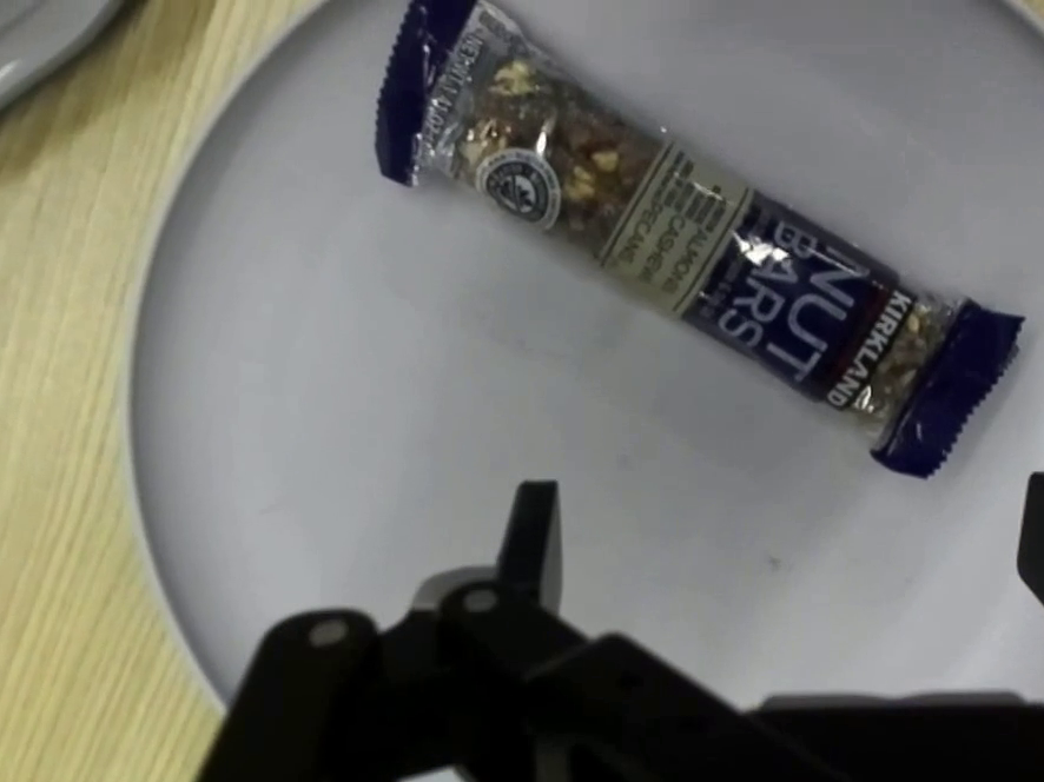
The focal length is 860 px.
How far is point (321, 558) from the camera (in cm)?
23.2
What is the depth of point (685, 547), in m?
0.229
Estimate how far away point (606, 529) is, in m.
0.229
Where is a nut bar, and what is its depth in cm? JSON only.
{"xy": [891, 351], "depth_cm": 20.0}
